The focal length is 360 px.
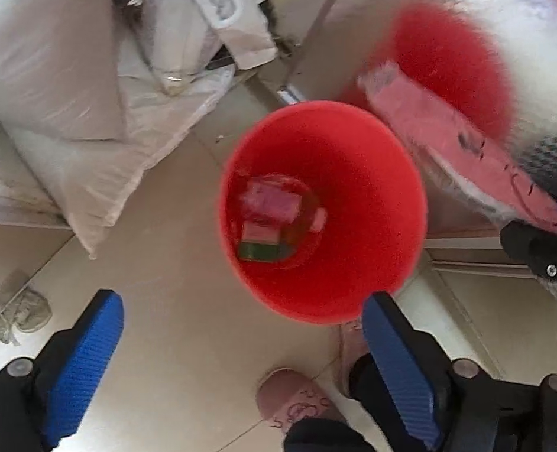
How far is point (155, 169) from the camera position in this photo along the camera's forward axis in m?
0.551

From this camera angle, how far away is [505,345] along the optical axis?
57.7 centimetres

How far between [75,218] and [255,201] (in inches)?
9.35

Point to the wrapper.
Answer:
[447,140]

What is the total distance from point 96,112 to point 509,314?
705 millimetres

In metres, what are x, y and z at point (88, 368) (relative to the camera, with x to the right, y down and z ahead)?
(-0.049, 0.039, 0.081)

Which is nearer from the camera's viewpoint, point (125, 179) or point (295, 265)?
point (125, 179)

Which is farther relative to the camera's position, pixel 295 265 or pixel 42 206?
pixel 295 265

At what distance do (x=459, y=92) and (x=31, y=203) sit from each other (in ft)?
1.400

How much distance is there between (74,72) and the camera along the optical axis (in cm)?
25.8

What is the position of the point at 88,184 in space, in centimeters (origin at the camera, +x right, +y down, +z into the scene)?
(-22.2, -4.7, 38.3)

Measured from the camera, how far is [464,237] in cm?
41.8

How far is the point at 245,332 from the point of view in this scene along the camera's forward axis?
1.885ft

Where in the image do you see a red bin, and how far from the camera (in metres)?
(371, 182), 0.437 metres

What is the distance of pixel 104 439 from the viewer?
514 mm

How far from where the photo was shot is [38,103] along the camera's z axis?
254mm

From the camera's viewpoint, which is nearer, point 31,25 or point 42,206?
point 31,25

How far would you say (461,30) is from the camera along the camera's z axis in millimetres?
224

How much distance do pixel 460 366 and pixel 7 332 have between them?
65.8 cm
